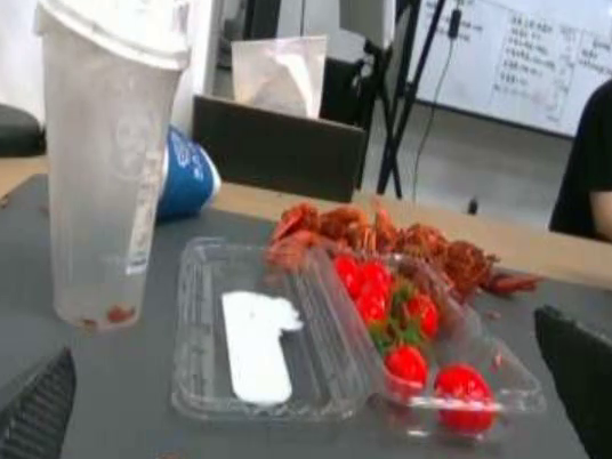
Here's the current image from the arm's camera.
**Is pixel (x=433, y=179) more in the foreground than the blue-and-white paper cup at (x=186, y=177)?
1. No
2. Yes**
1.

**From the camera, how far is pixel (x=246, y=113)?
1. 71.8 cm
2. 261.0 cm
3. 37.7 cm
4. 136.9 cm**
1.

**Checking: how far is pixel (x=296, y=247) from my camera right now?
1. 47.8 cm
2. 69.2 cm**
1.

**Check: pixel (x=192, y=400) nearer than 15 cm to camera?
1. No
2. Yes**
1.

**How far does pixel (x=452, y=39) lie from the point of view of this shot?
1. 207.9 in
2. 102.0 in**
2.

